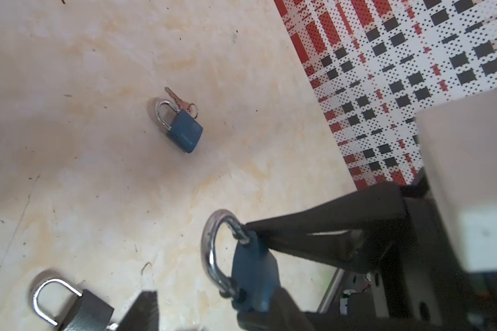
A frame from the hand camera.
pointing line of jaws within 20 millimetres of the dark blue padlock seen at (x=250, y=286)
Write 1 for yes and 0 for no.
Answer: 0
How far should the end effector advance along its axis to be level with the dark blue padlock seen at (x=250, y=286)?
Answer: 32 millimetres
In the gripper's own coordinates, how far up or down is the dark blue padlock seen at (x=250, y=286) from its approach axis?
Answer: 31 millimetres down
